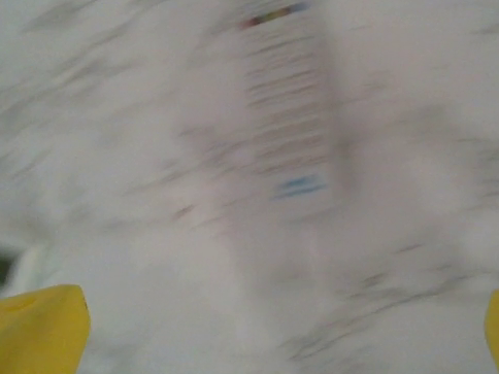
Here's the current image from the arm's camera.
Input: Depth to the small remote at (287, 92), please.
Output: 25 cm.
